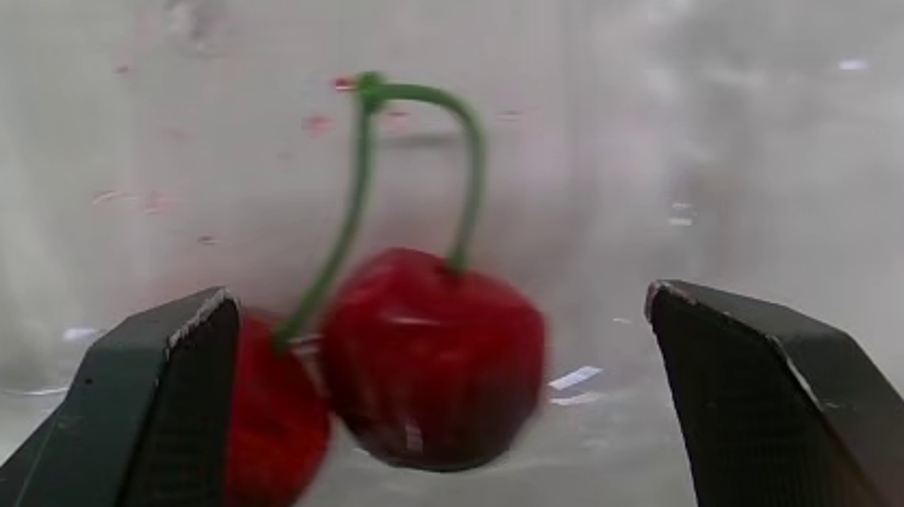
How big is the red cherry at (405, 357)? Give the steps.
Real size ≈ 3.2 cm
Edges: (324, 326), (535, 406)
Size in the image = √((535 − 324)² + (406 − 326)²) = 226 px
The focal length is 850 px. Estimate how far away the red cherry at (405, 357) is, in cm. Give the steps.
Depth = focal length × real size / size in the image = 850 × 3.2 / 226 = 12.0 cm
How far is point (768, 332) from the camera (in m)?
0.078
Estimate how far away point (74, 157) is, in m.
0.114
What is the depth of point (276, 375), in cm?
12.1
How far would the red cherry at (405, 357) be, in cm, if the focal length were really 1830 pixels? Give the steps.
Depth = focal length × real size / size in the image = 1830 × 3.2 / 226 = 25.9 cm
